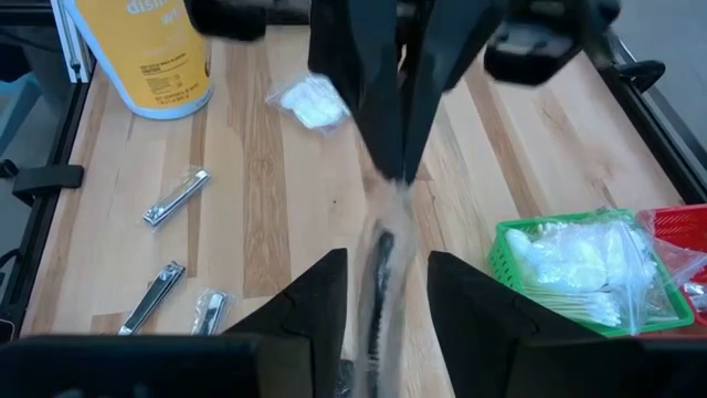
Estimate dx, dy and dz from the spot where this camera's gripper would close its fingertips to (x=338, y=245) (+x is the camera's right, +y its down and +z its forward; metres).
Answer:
(-0.027, 0.029, 0.265)

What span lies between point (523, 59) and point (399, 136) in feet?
0.349

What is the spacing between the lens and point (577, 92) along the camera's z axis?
1.742 ft

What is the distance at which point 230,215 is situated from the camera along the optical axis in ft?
1.244

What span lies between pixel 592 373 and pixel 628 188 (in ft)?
1.704

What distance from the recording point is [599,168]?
0.462m

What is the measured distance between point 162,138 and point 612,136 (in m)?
0.586

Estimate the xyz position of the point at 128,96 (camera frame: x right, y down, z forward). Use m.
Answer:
(-0.252, -0.116, 0.399)

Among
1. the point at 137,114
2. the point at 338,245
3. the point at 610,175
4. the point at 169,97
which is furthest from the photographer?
the point at 610,175

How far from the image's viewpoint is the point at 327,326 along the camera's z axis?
0.239 ft

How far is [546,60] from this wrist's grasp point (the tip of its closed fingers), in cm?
14.2

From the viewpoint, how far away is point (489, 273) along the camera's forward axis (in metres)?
0.376

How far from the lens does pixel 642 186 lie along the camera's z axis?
0.456 m

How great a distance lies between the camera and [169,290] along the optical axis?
33.3 cm

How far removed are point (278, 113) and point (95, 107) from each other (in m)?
0.218

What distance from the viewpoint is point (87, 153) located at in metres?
0.398

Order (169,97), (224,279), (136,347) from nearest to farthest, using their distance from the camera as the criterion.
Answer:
(136,347) < (224,279) < (169,97)

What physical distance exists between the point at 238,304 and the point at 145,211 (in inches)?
5.61

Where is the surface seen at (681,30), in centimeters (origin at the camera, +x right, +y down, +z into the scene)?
(210.0, -109.2, 230.3)

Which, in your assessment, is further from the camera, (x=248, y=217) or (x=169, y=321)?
(x=248, y=217)

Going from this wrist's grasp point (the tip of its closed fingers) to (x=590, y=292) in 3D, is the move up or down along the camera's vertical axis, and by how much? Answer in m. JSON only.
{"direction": "down", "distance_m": 0.059}

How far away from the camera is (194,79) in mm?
407

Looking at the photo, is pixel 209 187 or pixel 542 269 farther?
pixel 209 187

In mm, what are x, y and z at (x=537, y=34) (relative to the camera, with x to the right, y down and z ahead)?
(85, -77, 166)

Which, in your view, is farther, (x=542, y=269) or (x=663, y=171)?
(x=663, y=171)

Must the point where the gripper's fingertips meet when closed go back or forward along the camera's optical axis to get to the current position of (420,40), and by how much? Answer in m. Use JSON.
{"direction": "forward", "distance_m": 0.026}

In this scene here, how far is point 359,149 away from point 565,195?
257 millimetres
